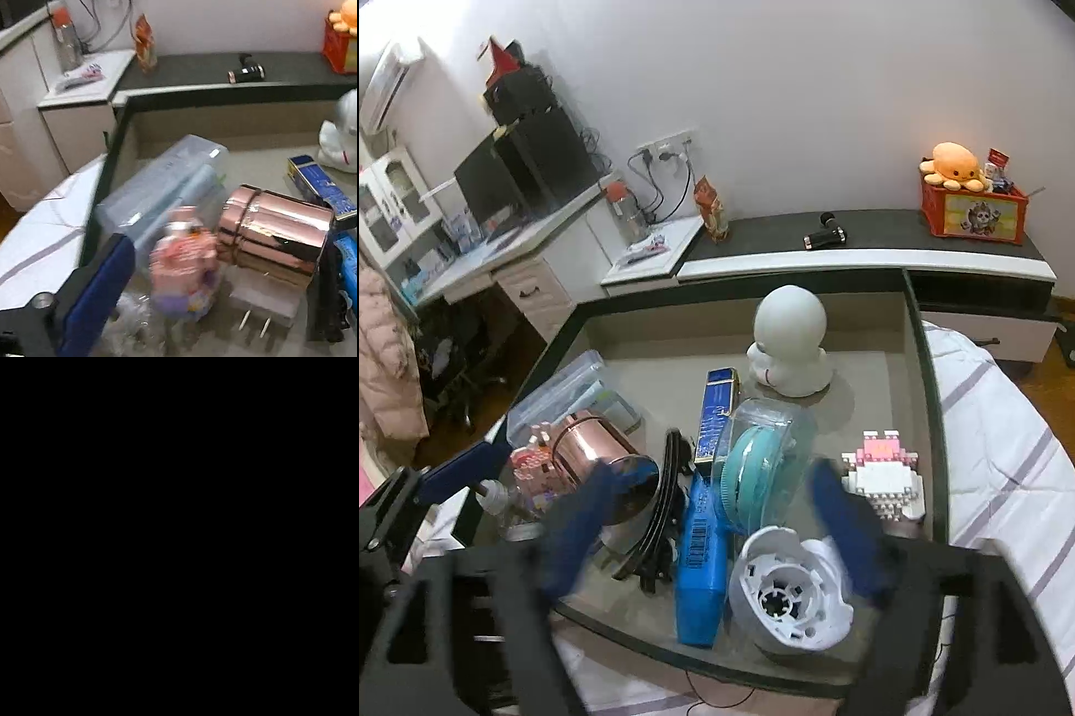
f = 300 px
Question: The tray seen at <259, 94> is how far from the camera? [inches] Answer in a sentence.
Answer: The z-distance from the camera to the tray seen at <259, 94> is 10.1 inches.

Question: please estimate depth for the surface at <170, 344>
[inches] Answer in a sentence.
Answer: The range from the camera to the surface at <170, 344> is 6.6 inches.

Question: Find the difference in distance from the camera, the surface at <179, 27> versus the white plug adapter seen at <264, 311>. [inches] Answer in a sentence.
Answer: Seen from the camera, the surface at <179, 27> lies further off than the white plug adapter seen at <264, 311> by about 38.3 inches.

